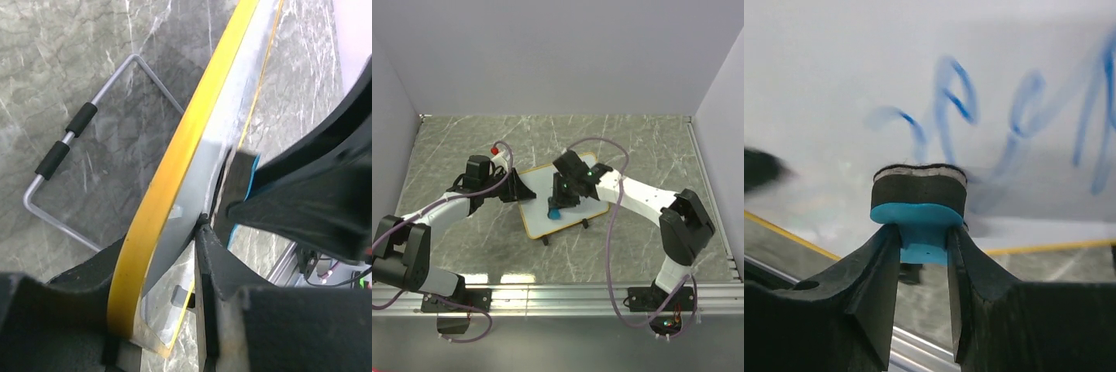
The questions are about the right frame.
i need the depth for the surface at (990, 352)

5.2 cm

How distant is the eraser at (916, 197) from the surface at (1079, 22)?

7.4 cm

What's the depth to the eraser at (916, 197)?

11.9 cm

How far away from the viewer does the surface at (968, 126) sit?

10.5 cm

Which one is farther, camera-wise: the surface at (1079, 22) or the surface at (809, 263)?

The surface at (809, 263)

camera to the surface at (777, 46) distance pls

8.7 cm

